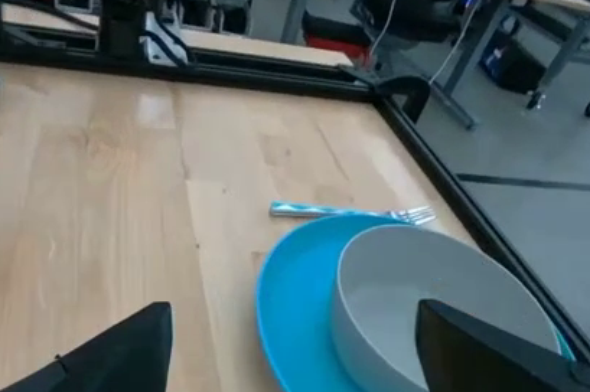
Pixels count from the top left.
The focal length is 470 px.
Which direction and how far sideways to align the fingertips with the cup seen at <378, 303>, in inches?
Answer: right by 3.8 inches
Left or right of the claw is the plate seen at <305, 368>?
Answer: right
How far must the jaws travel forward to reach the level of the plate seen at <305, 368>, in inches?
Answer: 6.7 inches
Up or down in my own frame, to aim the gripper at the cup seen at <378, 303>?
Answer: down
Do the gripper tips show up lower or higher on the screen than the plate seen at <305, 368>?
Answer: higher
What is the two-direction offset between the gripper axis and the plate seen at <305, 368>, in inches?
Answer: right by 1.1 inches, then down by 5.4 inches
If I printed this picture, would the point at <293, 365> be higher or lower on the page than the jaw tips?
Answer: lower
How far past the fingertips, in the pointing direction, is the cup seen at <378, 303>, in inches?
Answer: 9.6 inches
